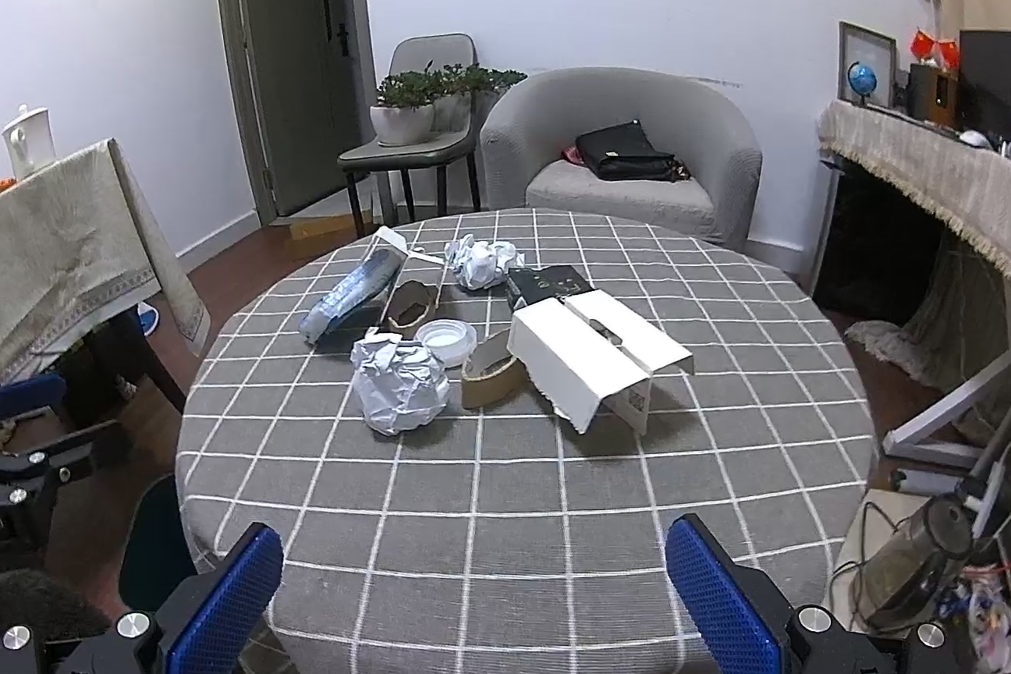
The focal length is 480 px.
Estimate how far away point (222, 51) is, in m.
1.736
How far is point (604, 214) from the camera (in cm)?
110.4
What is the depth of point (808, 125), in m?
1.173
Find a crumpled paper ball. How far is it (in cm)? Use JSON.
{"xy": [402, 386], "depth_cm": 23.2}
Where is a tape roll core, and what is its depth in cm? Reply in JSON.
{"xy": [491, 378], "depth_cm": 25.5}
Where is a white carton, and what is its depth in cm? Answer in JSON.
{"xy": [591, 365], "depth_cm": 21.7}
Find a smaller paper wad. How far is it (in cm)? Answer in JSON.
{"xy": [482, 261], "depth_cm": 35.1}
